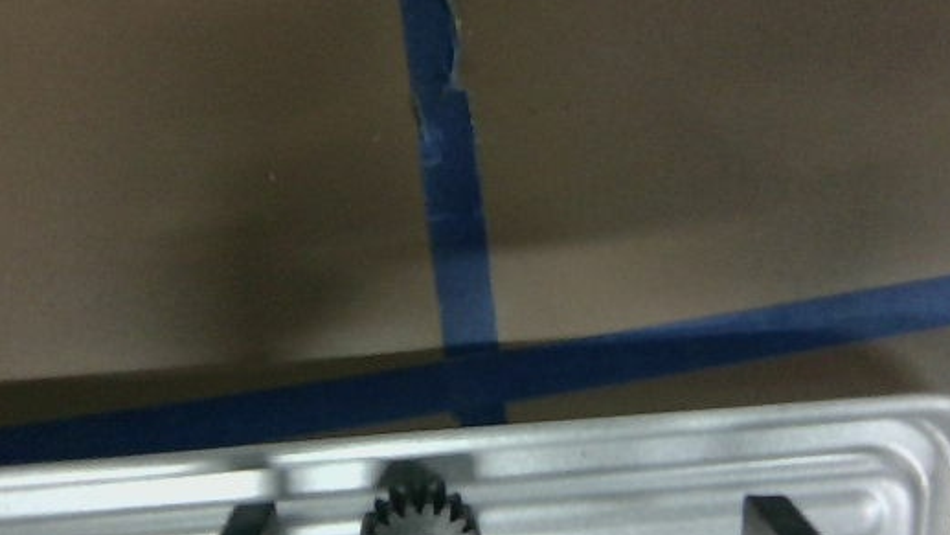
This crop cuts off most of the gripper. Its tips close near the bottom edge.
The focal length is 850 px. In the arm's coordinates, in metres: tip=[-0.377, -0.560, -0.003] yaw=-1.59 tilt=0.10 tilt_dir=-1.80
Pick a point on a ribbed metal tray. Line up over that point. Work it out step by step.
Ribbed metal tray: pixel (609, 515)
Where the gripper would land: (500, 513)
Error right in the picture ≈ 0.022 m
Error up in the picture ≈ -0.002 m
Picture right, in the arm's axes = (cos(yaw), sin(yaw)) = (cos(-1.59), sin(-1.59)) = (-0.019, -1.000)
Picture up, in the arm's axes = (-sin(yaw), cos(yaw)) = (1.000, -0.019)
Move = error right × picture right + error up × picture up = 0.022 × (-0.019, -1.000) + (-0.002) × (1.000, -0.019) = (-0.002, -0.022) m
Target = tip + move = (-0.377, -0.560) + (-0.002, -0.022) = (-0.379, -0.582) m
Distance to move = √((-0.002)² + (-0.022)²) = 0.022 m
Lined up already (within 0.02 m)? 0.022 ≥ 0.02, so no
